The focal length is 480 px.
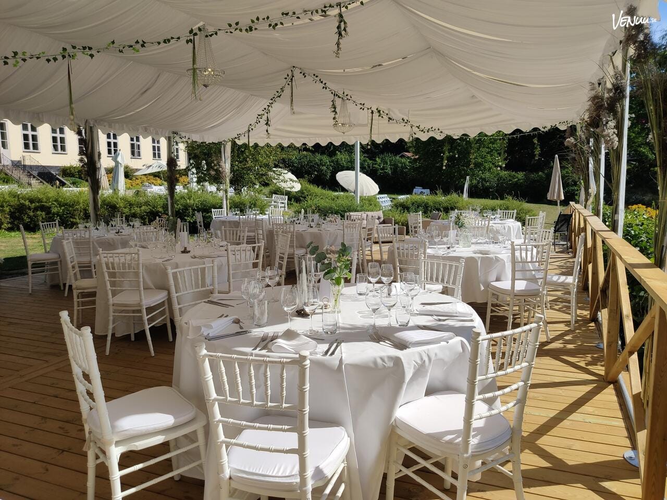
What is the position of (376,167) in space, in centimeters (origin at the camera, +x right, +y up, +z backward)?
(239, 456, -2641)

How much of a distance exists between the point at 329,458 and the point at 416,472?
1055mm

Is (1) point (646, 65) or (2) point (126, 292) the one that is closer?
(1) point (646, 65)

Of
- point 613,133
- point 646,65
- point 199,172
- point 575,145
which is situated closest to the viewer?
point 646,65

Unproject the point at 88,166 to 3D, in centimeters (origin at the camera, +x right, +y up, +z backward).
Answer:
(-453, 155, -881)

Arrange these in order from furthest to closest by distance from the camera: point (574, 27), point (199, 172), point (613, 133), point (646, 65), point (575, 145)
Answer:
point (199, 172) > point (575, 145) > point (613, 133) > point (574, 27) > point (646, 65)

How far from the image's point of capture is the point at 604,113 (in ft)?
14.6

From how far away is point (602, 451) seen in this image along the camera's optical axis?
9.73 ft

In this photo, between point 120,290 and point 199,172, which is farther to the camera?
point 199,172

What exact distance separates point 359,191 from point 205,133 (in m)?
6.24

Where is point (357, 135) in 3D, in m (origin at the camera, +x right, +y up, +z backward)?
(0.57, 2.67, -11.11)

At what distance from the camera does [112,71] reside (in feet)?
22.2

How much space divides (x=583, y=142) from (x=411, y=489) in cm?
754

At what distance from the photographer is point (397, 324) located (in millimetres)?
2730

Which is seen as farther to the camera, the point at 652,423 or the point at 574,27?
the point at 574,27

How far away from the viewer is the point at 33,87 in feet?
21.6

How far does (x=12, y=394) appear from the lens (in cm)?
385

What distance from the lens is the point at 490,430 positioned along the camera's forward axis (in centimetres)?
219

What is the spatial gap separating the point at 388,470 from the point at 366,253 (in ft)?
26.2

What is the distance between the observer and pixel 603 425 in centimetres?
328

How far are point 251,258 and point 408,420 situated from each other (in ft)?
12.1

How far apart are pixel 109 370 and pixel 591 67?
5714 mm

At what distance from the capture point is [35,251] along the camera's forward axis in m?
11.1
